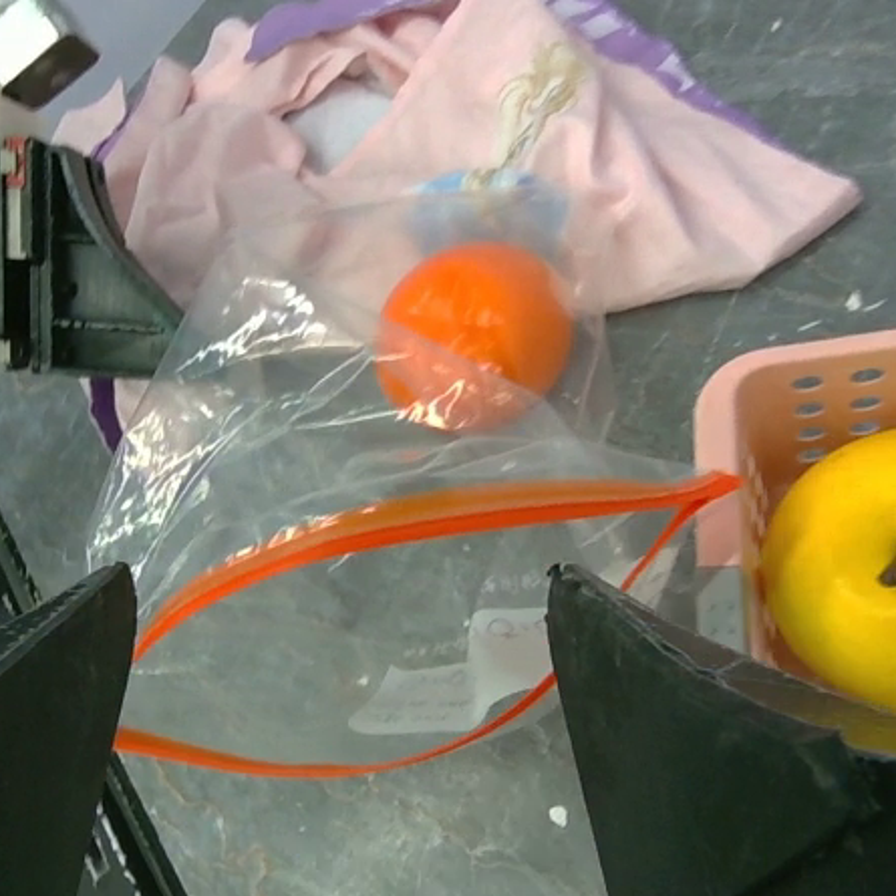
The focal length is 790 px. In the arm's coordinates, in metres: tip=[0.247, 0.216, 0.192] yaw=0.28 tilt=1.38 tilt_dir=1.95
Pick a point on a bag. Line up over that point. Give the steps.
Bag: pixel (373, 528)
Going straight down, the gripper lands at: (576, 721)
Gap right in the image ≈ -0.010 m
Gap up in the image ≈ 0.025 m
Image right, in the arm's axes = (cos(yaw), sin(yaw)) = (cos(0.28), sin(0.28)) = (0.961, 0.276)
Image up, in the arm's axes = (-sin(yaw), cos(yaw)) = (-0.276, 0.961)
Move = gap right · image right + gap up · image up = -0.010 · (0.961, 0.276) + 0.025 · (-0.276, 0.961) = (-0.017, 0.021) m
New position = tip + move = (0.247, 0.216) + (-0.017, 0.021) = (0.230, 0.237) m
Distance to move = √((-0.017)² + 0.021²) = 0.027 m
Lined up before moving (within 0.02 m)? 0.027 ≥ 0.02, so no
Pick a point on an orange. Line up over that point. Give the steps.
Orange: pixel (476, 333)
Going straight down, the gripper lands at: (576, 721)
Gap right in the image ≈ -0.005 m
Gap up in the image ≈ 0.139 m
Image right, in the arm's axes = (cos(yaw), sin(yaw)) = (cos(0.28), sin(0.28)) = (0.961, 0.276)
Image up, in the arm's axes = (-sin(yaw), cos(yaw)) = (-0.276, 0.961)
Move = gap right · image right + gap up · image up = -0.005 · (0.961, 0.276) + 0.139 · (-0.276, 0.961) = (-0.043, 0.132) m
New position = tip + move = (0.247, 0.216) + (-0.043, 0.132) = (0.204, 0.348) m
Distance to move = √((-0.043)² + 0.132²) = 0.139 m
Lined up before moving (within 0.02 m)? 0.139 ≥ 0.02, so no
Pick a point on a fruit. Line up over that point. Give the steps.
Fruit: pixel (878, 542)
Going straight down, the gripper lands at: (576, 721)
Gap right in the image ≈ 0.101 m
Gap up in the image ≈ 0.024 m
Image right, in the arm's axes = (cos(yaw), sin(yaw)) = (cos(0.28), sin(0.28)) = (0.961, 0.276)
Image up, in the arm's axes = (-sin(yaw), cos(yaw)) = (-0.276, 0.961)
Move = gap right · image right + gap up · image up = 0.101 · (0.961, 0.276) + 0.024 · (-0.276, 0.961) = (0.090, 0.051) m
New position = tip + move = (0.247, 0.216) + (0.090, 0.051) = (0.337, 0.267) m
Distance to move = √(0.090² + 0.051²) = 0.103 m
Lined up before moving (within 0.02 m)? 0.103 ≥ 0.02, so no
